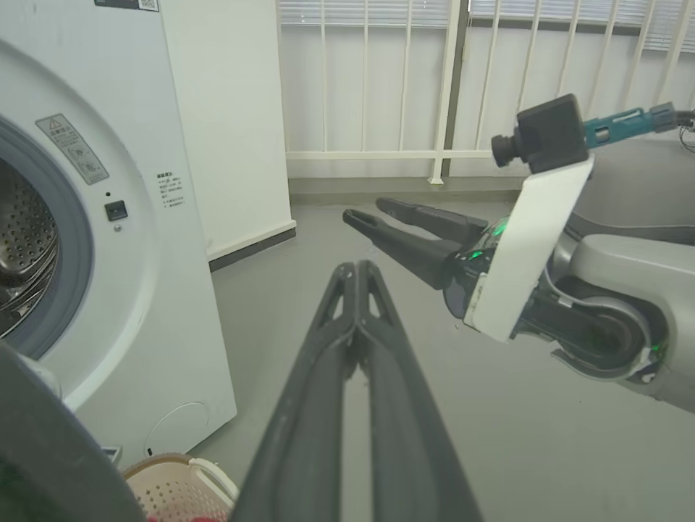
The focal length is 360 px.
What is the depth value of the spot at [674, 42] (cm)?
The spot at [674, 42] sits about 145.0 cm away.
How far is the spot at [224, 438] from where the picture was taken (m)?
That's 0.706 m.
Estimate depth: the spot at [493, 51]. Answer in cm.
It's roughly 158.4 cm from the lens.
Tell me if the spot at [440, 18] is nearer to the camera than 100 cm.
No.
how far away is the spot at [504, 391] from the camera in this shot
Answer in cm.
Somewhere near 79.8 cm.
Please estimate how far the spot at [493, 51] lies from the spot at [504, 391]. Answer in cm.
approx 152.3 cm
